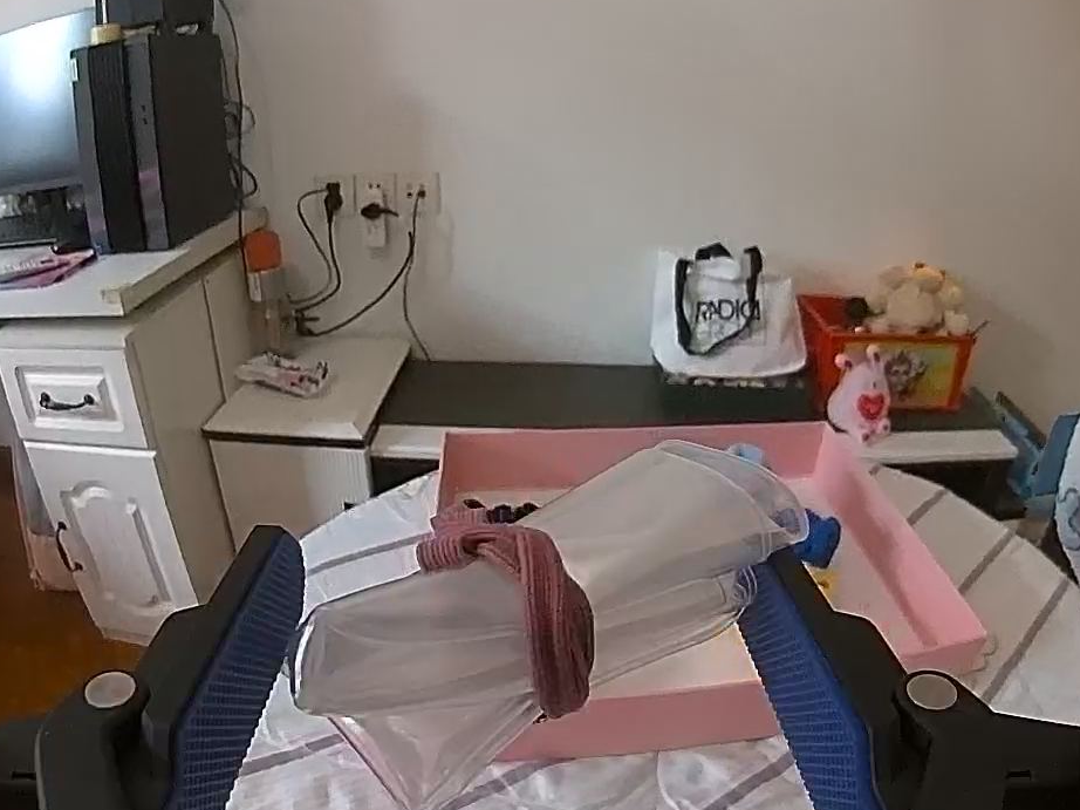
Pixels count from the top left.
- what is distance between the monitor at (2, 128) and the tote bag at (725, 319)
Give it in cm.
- Approx. 169.7 cm.
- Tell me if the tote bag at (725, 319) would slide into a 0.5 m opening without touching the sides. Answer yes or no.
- Yes.
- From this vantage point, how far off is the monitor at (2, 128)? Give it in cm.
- Approx. 136.3 cm.
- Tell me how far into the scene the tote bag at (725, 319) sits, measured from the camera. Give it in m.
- Approx. 1.451 m.
